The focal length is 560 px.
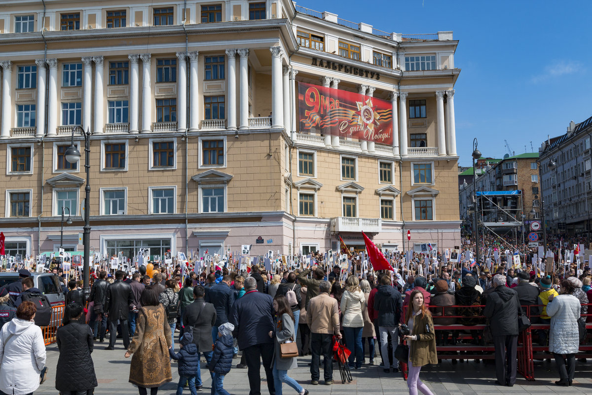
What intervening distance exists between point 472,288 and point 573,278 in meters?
1.98

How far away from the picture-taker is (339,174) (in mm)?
49219

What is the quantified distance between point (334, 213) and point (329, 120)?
799cm

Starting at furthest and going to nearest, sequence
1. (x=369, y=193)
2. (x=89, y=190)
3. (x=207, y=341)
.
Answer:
(x=369, y=193) → (x=89, y=190) → (x=207, y=341)

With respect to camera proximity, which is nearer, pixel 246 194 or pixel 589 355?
pixel 589 355

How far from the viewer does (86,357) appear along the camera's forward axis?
26.7ft

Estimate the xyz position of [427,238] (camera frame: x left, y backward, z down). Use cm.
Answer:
(-1223, -5188, 382)

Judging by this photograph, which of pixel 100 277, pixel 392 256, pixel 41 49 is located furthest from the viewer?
pixel 41 49

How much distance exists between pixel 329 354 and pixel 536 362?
5.41 meters

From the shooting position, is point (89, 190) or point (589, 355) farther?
point (89, 190)

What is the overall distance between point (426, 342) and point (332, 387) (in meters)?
2.68

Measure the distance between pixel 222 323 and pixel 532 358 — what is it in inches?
260

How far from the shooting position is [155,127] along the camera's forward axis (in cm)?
4219

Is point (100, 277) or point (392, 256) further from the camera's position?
point (392, 256)

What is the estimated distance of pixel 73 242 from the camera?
41.6 m

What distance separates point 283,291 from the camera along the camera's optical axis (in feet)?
44.9

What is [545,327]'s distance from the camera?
38.2ft

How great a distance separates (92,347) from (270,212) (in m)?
32.2

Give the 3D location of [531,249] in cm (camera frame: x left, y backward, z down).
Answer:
(-1910, -4547, 423)

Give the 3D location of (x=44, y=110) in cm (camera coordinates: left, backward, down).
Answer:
(1924, -4275, -665)

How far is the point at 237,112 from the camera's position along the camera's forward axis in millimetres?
41656

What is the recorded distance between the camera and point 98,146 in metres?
42.1

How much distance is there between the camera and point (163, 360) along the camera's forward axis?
8930mm
